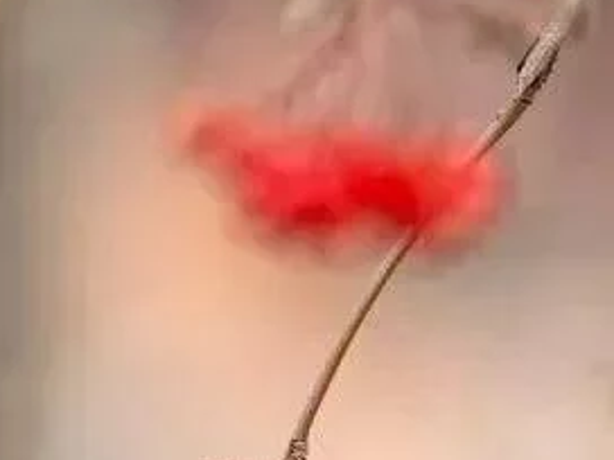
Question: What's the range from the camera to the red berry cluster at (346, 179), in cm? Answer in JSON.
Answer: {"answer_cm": 91.1}

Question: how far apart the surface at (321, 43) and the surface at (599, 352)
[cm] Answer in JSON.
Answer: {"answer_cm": 13.9}

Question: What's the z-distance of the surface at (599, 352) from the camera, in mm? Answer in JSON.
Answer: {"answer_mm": 921}

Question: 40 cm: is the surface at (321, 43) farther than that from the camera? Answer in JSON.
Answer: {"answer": true}

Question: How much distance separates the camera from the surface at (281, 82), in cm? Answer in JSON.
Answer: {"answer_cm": 91.9}

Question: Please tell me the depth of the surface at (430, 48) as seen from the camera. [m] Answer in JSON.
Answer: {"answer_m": 0.917}

